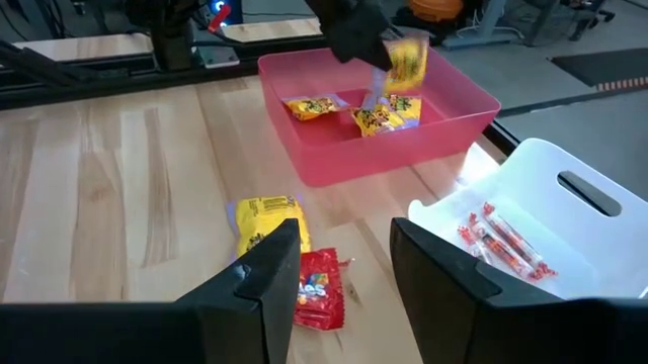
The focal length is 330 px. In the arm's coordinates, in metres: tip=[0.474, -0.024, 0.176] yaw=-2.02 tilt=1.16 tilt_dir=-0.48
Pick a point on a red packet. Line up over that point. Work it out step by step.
Red packet: at (321, 288)
Where the gripper would land: below the picture
Offset right in the picture ~ -0.002 m
Offset up in the picture ~ 0.064 m
Picture right, in the arm's axes = (cos(yaw), sin(yaw)) = (cos(-2.02), sin(-2.02)) = (-0.434, -0.901)
Picture up, in the arm's axes = (-sin(yaw), cos(yaw)) = (0.901, -0.434)
Move = offset right * picture right + offset up * picture up = -0.002 * (-0.434, -0.901) + 0.064 * (0.901, -0.434) = (0.059, -0.026) m
Goal = tip + move = (0.474, -0.024) + (0.059, -0.026) = (0.533, -0.050) m
Distance to move = sqrt(0.059**2 + (-0.026)**2) = 0.064 m
Lined up before moving (within 0.02 m)? 0.064 >= 0.02, so no
